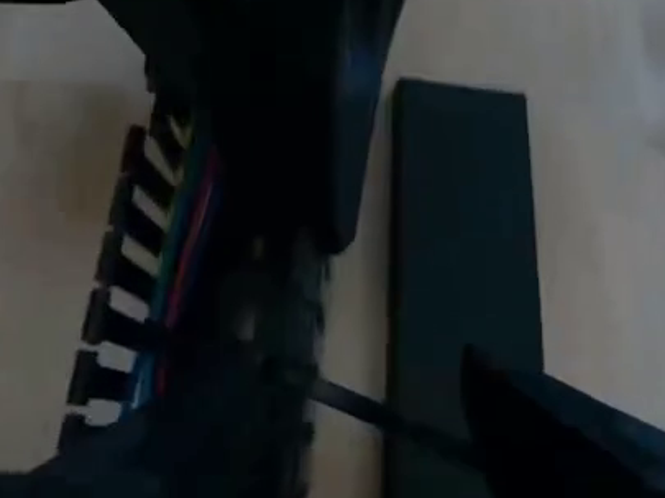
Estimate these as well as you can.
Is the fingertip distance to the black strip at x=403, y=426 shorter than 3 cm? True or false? false
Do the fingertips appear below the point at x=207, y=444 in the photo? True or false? false
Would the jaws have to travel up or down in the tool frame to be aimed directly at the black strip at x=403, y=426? down
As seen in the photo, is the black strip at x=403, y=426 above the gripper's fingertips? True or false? false
